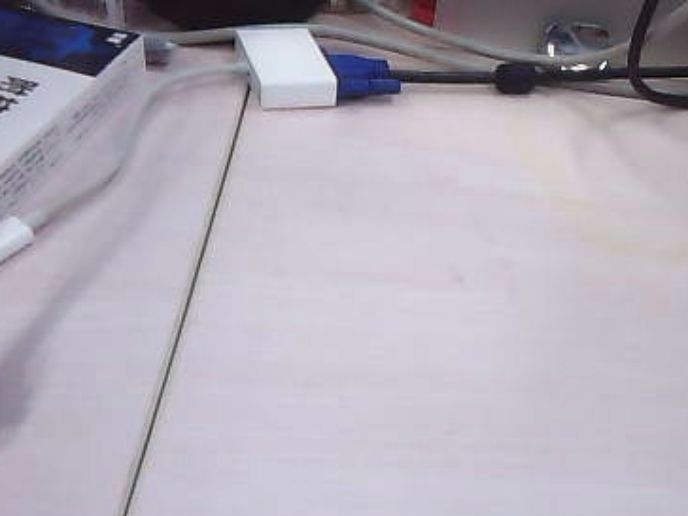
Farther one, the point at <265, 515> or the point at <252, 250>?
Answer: The point at <252, 250>
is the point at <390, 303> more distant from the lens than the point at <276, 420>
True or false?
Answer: True
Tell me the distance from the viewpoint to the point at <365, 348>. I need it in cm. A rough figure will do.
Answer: Approximately 30 cm
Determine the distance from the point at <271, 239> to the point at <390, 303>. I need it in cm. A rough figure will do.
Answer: Approximately 6 cm
